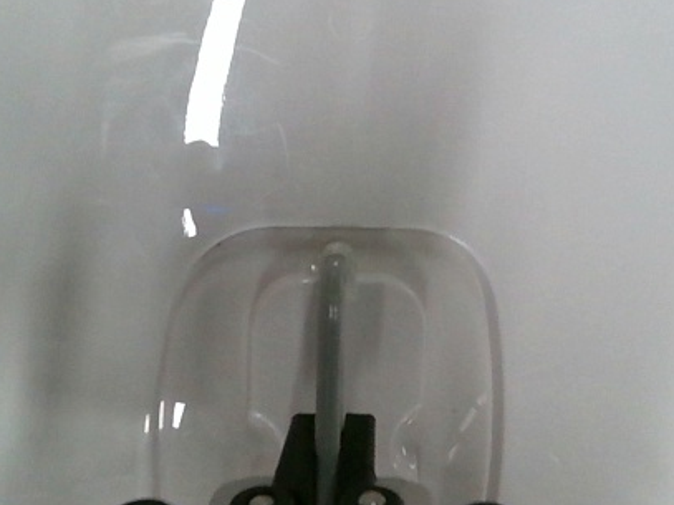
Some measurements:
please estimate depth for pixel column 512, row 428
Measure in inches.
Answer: It's about 7.8 inches away.
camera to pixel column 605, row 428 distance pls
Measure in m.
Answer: 0.197 meters, roughly.
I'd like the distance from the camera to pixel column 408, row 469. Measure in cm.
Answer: It's roughly 19.6 centimeters from the lens.
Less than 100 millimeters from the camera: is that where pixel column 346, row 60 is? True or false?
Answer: false
